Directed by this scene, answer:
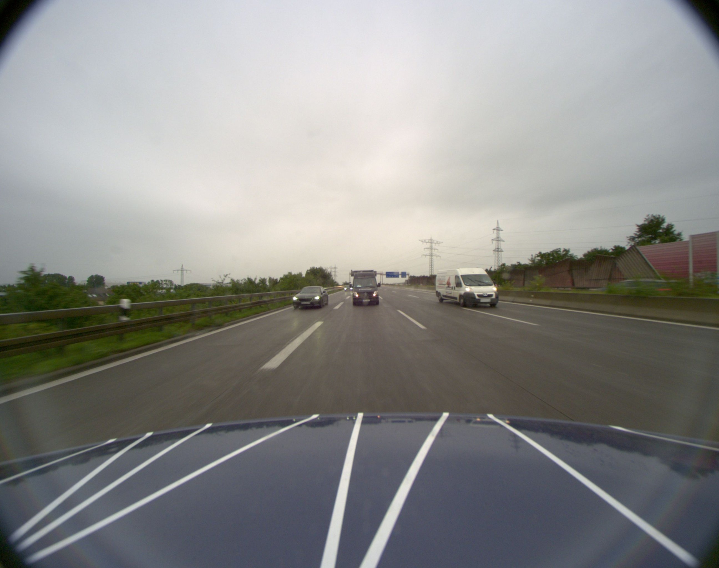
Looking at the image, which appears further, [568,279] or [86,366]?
[568,279]

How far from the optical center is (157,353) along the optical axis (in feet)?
21.9

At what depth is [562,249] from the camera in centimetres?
5464

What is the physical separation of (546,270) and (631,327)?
142 ft

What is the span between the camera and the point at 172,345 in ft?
24.4

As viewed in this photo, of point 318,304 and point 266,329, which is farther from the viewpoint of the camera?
point 318,304

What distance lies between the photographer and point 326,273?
71.2 m

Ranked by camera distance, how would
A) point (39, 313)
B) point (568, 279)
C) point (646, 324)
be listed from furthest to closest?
point (568, 279), point (39, 313), point (646, 324)

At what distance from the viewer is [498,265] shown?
7906 centimetres

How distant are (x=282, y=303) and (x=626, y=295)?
19.7 meters

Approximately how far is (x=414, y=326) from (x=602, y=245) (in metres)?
78.9

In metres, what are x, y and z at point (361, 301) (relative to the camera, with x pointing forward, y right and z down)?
(18.02, 0.05, 1.03)

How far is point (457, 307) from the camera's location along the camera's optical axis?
15.8 m

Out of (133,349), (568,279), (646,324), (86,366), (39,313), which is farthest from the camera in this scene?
(568,279)

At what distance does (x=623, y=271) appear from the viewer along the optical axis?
31003mm

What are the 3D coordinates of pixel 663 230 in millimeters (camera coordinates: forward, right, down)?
(34874, 41838, -7745)

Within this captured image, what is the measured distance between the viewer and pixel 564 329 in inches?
327

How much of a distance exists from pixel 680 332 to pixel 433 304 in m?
11.8

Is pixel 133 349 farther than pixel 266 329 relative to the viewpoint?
No

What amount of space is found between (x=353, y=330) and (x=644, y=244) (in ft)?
154

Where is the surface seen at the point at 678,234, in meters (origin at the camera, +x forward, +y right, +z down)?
(32.60, 41.08, -6.80)

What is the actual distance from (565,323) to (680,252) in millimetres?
29873

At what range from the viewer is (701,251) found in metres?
23.8
